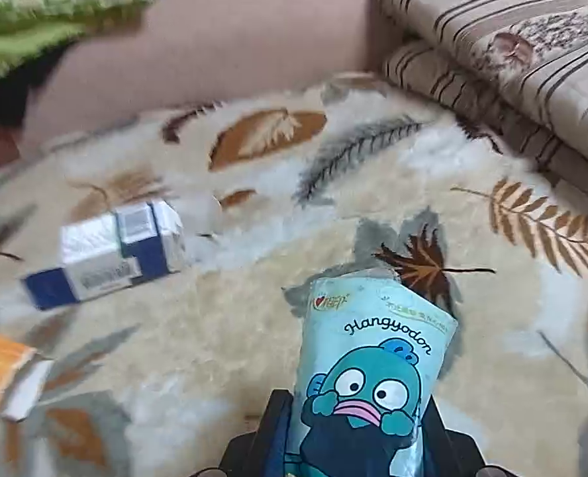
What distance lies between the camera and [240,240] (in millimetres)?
297

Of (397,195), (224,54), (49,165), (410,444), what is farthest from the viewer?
(224,54)

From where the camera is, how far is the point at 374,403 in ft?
0.295

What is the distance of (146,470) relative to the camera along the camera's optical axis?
0.165 m

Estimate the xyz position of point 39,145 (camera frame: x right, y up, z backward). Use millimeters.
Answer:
(-347, 136, -466)

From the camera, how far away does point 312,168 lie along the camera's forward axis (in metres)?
0.371

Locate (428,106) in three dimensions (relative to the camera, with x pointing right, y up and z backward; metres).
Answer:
(0.178, 0.188, -0.522)

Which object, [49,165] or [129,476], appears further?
[49,165]

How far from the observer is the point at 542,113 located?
381mm

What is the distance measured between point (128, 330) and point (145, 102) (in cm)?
37.7

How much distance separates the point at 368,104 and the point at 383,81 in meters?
0.111

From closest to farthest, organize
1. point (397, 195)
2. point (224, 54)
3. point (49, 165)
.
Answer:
point (397, 195) < point (49, 165) < point (224, 54)

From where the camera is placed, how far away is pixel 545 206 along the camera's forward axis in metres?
0.338

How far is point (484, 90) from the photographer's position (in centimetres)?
48.1

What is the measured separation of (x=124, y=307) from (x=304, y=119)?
0.312 meters

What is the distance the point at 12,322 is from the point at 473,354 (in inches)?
11.91

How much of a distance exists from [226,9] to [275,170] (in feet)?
1.029

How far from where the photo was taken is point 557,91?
0.349m

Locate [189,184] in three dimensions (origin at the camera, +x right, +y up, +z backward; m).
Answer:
(-0.093, 0.049, -0.353)

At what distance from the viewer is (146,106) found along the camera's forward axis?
50.9cm

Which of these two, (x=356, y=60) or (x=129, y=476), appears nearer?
(x=129, y=476)

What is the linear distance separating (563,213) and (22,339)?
0.465 metres

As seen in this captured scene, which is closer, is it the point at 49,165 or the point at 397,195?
the point at 397,195
